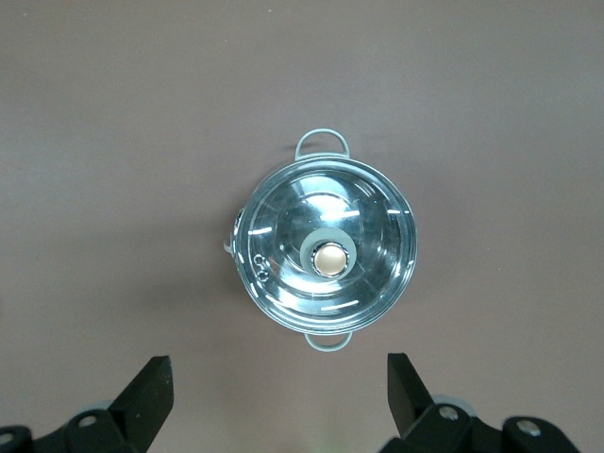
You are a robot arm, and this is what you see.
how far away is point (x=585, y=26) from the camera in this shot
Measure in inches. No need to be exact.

22 inches

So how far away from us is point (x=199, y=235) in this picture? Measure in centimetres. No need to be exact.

60 centimetres

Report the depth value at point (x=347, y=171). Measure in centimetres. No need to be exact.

46 centimetres

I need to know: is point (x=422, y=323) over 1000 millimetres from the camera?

No

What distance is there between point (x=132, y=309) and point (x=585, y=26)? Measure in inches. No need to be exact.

34 inches

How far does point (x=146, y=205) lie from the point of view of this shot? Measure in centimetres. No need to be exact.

59 centimetres

